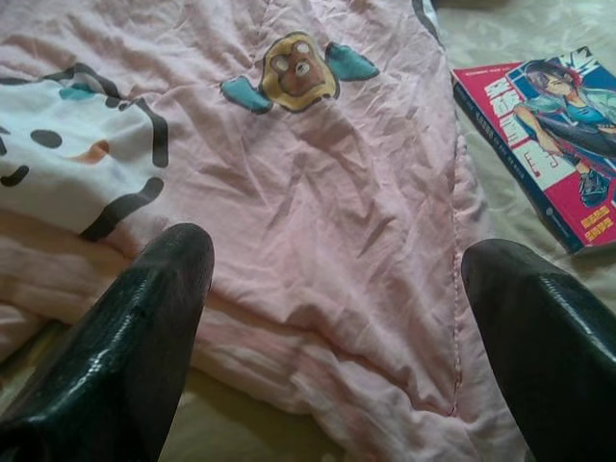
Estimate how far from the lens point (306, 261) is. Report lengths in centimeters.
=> Somewhere near 24.4 centimetres.
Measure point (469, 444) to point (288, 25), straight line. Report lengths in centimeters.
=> 34.6 centimetres
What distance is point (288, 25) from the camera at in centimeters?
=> About 34.6 centimetres.
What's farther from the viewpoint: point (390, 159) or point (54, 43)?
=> I'd go with point (54, 43).
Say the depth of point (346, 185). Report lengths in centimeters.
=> That's 28.0 centimetres.
